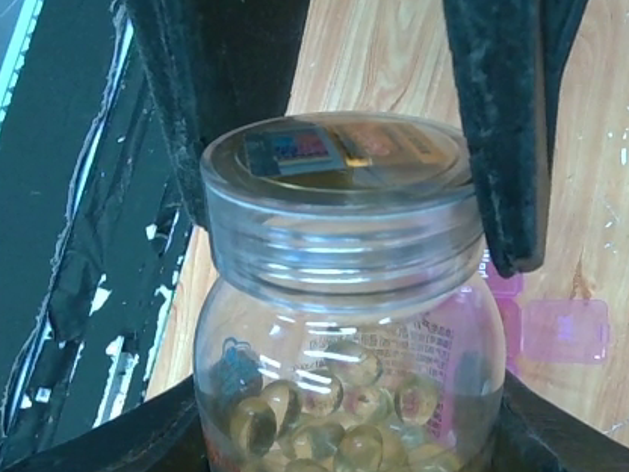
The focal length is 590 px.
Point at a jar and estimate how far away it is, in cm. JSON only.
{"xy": [350, 350], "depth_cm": 7.8}
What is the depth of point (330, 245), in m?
0.07
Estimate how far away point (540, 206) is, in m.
0.07
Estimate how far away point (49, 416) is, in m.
0.30
